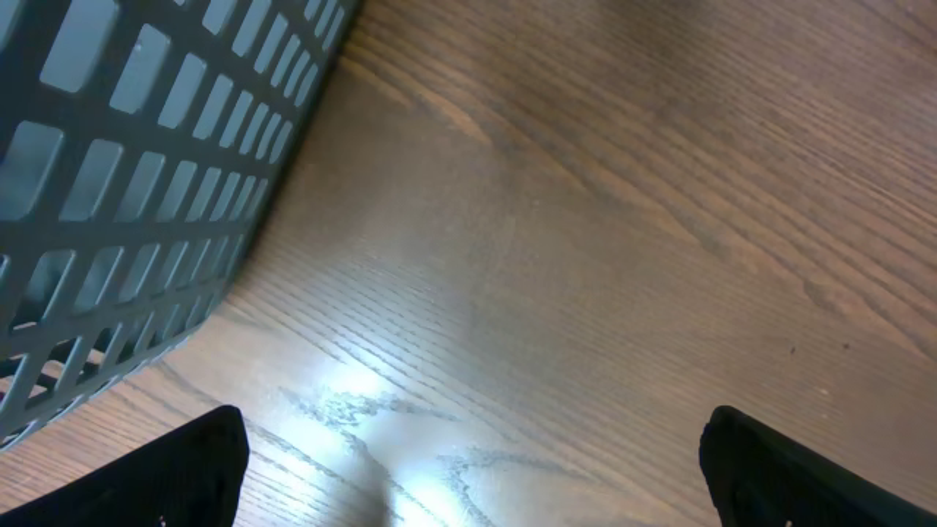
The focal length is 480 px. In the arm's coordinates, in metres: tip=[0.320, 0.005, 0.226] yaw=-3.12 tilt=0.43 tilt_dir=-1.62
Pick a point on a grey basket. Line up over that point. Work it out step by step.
Grey basket: pixel (161, 88)
Where the gripper would land: (458, 302)
Gap right in the picture ≈ -0.097 m
Gap up in the picture ≈ 0.088 m
Picture right, in the arm's axes = (cos(yaw), sin(yaw)) = (cos(-3.12), sin(-3.12)) = (-1.000, -0.022)
Picture up, in the arm's axes = (-sin(yaw), cos(yaw)) = (0.022, -1.000)
Move = gap right * picture right + gap up * picture up = -0.097 * (-1.000, -0.022) + 0.088 * (0.022, -1.000) = (0.099, -0.086) m
New position = tip + move = (0.320, 0.005) + (0.099, -0.086) = (0.419, -0.081) m
Distance to move = sqrt(0.099^2 + (-0.086)^2) = 0.131 m
Lined up before moving (within 0.02 m)? 0.131 >= 0.02, so no
